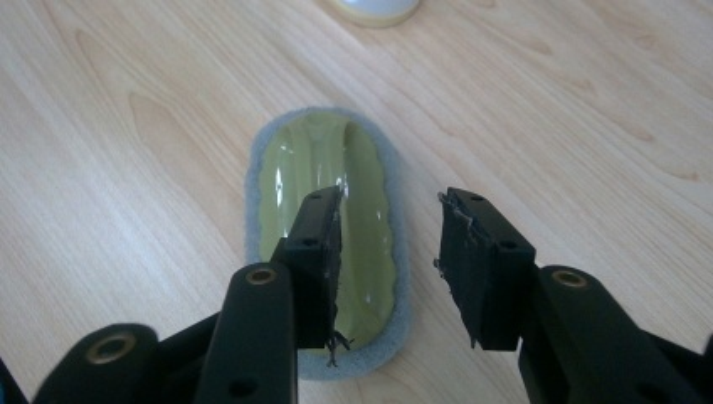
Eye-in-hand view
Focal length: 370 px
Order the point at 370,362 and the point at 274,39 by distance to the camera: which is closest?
The point at 370,362.

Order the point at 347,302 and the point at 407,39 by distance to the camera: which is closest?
The point at 347,302.

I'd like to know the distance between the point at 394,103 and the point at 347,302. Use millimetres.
128 mm.

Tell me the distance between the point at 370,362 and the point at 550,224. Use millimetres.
129 mm.

